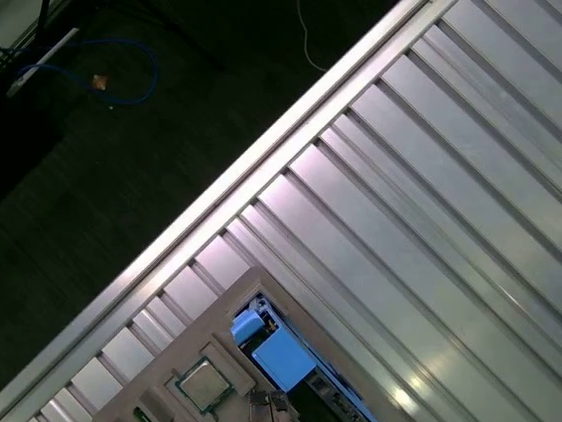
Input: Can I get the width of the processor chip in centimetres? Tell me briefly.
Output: Best guess: 3.6 centimeters.
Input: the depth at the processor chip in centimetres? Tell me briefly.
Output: I'd estimate 33.1 centimeters.
